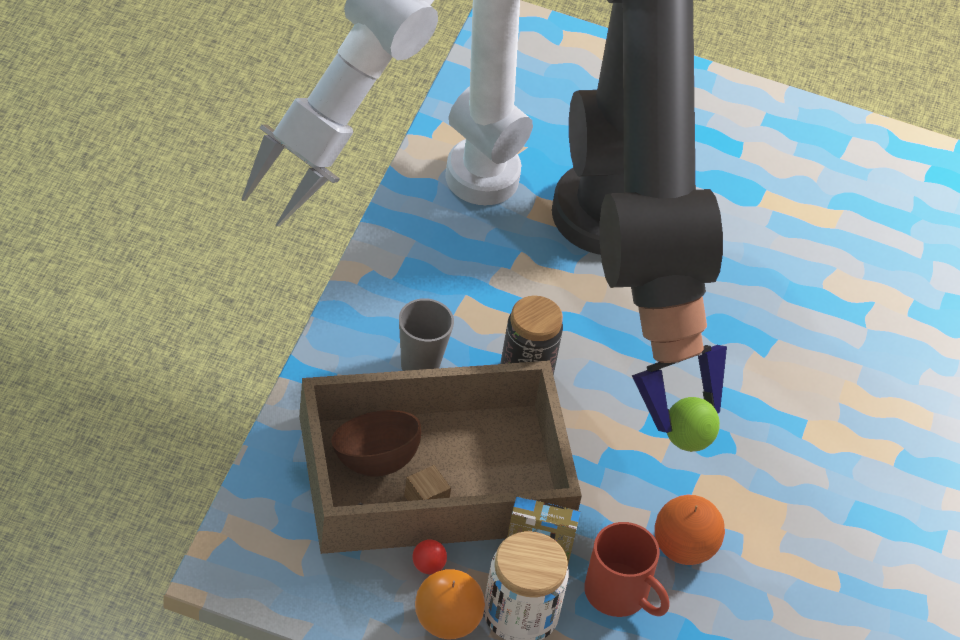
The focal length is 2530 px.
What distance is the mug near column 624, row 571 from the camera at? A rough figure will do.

roughly 10ft

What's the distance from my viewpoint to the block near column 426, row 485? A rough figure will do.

roughly 10ft

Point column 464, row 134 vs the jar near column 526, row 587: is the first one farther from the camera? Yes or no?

yes

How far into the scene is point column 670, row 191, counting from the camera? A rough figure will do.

roughly 9ft

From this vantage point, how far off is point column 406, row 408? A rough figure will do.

roughly 10ft

